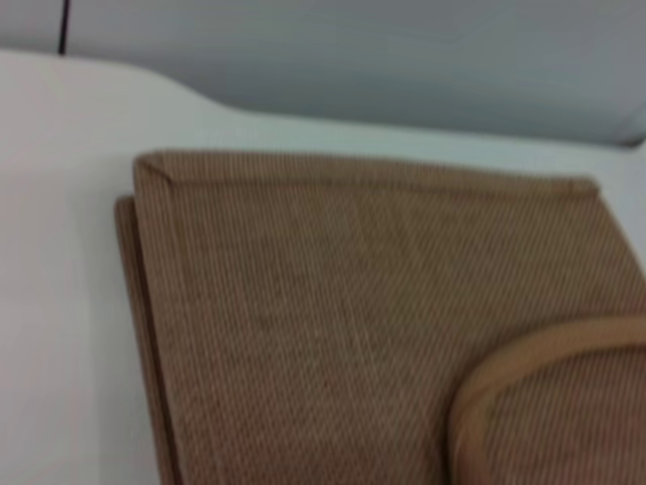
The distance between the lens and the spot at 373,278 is 0.275 meters.
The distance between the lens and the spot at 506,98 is 0.385 meters.
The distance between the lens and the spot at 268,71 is 0.344 meters.
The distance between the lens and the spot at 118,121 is 0.292 meters.
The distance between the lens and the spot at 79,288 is 0.243 meters.
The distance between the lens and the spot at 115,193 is 0.271 meters.
